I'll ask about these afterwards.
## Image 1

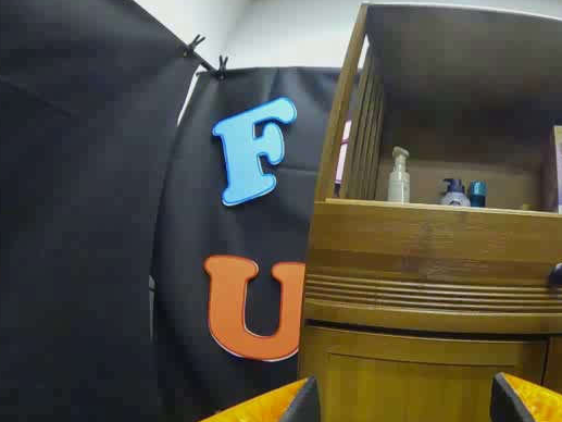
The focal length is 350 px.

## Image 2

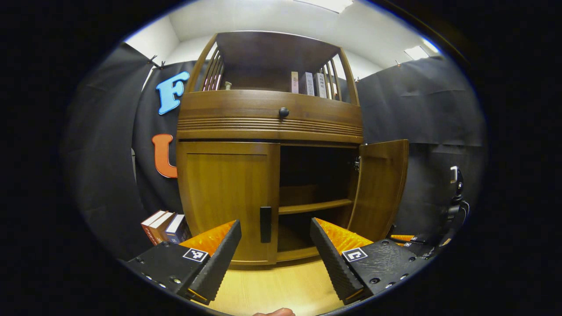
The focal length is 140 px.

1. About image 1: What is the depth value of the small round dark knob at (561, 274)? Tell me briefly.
About 25.3 cm.
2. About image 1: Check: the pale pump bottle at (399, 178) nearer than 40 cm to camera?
No
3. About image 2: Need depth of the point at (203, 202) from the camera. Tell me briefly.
31.2 cm from the camera.
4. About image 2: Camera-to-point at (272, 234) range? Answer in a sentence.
I'd say 37.1 cm.
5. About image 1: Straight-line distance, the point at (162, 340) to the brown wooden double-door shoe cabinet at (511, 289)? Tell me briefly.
Roughly 86.4 cm.
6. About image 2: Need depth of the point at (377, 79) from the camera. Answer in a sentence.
It's roughly 78.9 cm from the lens.
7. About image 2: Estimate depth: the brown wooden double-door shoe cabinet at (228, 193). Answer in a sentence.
The camera is 32.5 cm from the brown wooden double-door shoe cabinet at (228, 193).
